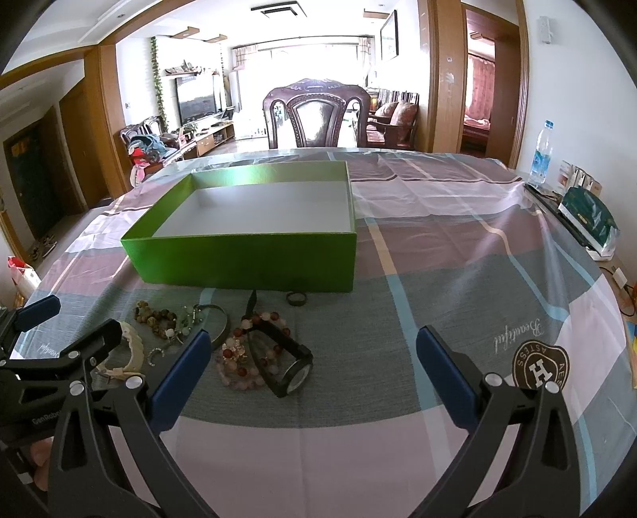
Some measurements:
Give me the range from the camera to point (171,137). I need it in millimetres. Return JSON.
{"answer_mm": 2700}

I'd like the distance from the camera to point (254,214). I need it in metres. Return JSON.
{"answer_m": 0.383}

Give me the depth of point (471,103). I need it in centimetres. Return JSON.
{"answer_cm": 374.9}

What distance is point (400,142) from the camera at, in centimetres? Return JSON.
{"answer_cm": 226.9}

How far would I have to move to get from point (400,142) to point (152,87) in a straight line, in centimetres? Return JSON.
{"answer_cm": 362.3}

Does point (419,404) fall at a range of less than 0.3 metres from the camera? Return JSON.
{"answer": true}

